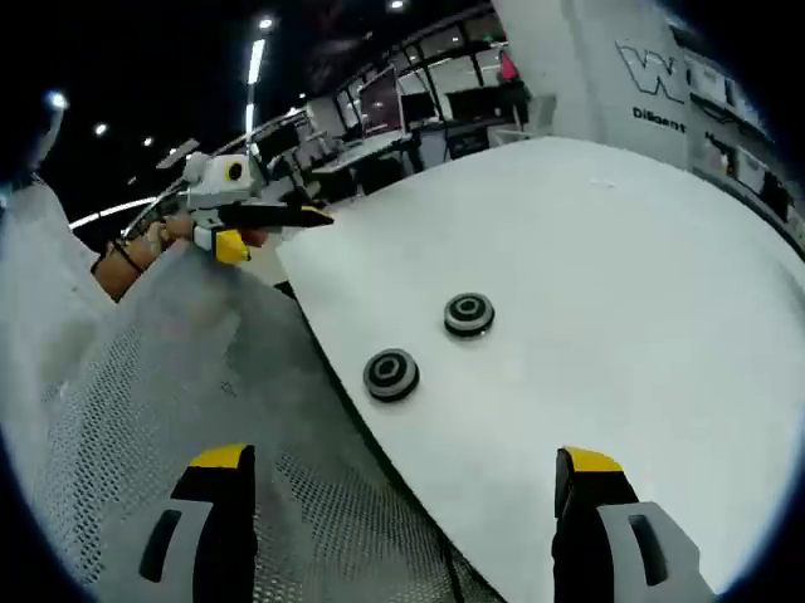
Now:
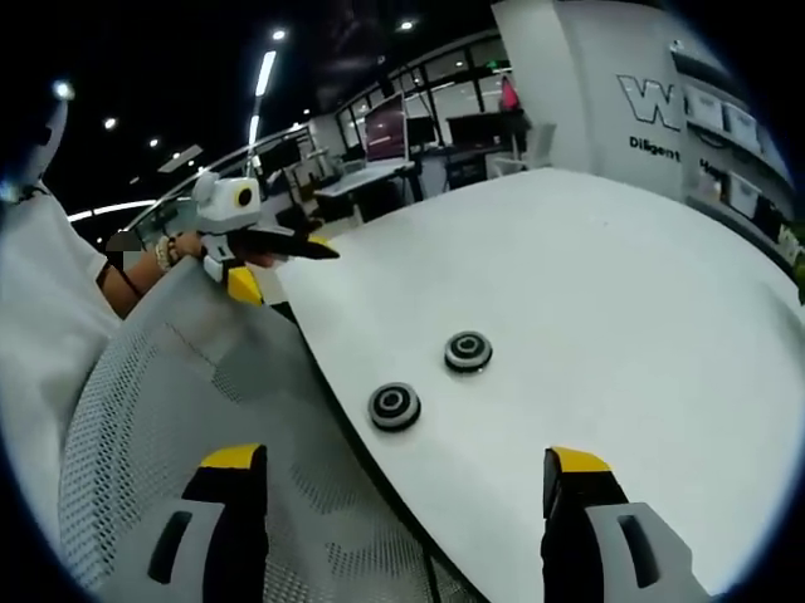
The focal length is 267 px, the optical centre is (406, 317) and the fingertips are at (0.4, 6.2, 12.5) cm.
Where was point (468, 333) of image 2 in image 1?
[468, 295]
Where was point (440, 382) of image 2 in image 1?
[440, 346]
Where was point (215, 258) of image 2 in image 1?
[204, 226]
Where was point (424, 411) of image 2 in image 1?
[423, 378]
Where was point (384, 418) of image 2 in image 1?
[380, 388]
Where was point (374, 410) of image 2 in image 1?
[369, 379]
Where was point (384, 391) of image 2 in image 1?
[379, 358]
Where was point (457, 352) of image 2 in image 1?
[457, 314]
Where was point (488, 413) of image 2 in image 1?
[492, 379]
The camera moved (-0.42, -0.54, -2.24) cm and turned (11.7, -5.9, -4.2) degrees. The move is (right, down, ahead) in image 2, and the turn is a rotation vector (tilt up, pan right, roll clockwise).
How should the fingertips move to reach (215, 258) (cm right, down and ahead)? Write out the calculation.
Match in image 1: (204, 226)
Lens distortion: too large to triangulate
Depth by eye ≈ 22.1 cm
Right of the camera ≈ -19.9 cm
Down from the camera ≈ -6.2 cm
Offset = (right, down, depth) − fingertips = (-19.9, -6.2, 22.1) − (0.4, 6.2, 12.5) = (-20.3, -12.4, 9.6) cm
Between the fingers? no
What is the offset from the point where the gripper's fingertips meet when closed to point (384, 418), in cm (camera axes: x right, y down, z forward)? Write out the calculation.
Match in image 1: (380, 388)
Lens distortion: too large to triangulate
Depth by eye ≈ 20.1 cm
Right of the camera ≈ -1.8 cm
Down from the camera ≈ 8.1 cm
Offset = (right, down, depth) − fingertips = (-1.8, 8.1, 20.1) − (0.4, 6.2, 12.5) = (-2.2, 1.9, 7.6) cm
Between the fingers? no
